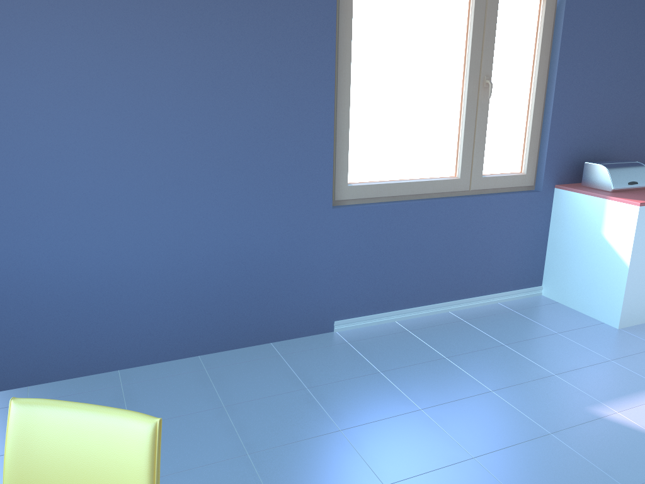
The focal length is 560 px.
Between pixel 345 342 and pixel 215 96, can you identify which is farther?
pixel 345 342

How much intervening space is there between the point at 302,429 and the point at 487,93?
7.06ft

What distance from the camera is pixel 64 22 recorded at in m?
2.24

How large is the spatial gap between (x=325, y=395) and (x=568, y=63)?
245 centimetres

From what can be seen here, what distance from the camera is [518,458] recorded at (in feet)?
6.93

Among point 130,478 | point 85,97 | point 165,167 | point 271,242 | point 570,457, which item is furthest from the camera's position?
point 271,242

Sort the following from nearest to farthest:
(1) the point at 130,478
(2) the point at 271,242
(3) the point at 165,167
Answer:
(1) the point at 130,478 → (3) the point at 165,167 → (2) the point at 271,242

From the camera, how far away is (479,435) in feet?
7.38

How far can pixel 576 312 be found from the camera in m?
3.49

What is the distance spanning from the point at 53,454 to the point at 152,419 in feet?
0.77

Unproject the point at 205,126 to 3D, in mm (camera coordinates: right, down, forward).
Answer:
(-542, -533, 2578)

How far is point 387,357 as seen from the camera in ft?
9.43

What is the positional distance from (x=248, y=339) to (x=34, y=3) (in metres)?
1.80

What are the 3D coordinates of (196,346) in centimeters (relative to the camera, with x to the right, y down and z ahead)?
(-64, 53, 284)

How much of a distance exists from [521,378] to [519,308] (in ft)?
3.04

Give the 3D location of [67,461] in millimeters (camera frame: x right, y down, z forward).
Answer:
(-528, 454, 1155)

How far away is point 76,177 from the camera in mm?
2408

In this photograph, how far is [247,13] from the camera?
253 cm

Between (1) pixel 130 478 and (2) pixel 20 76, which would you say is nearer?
(1) pixel 130 478

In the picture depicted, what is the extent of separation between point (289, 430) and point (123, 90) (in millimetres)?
1590

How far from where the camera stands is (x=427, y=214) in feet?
10.6

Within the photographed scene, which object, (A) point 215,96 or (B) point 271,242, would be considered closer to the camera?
(A) point 215,96

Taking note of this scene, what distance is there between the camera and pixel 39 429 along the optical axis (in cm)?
116
